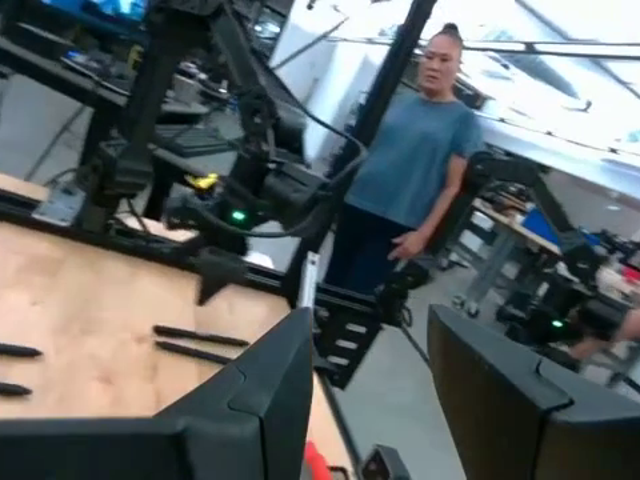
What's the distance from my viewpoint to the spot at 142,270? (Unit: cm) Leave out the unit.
69

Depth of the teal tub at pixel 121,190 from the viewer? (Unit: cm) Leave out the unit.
Teal tub not found.

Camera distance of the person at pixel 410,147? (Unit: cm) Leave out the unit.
147

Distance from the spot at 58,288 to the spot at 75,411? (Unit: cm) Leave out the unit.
21

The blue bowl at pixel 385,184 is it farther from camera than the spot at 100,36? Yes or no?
No blue bowl in this image.

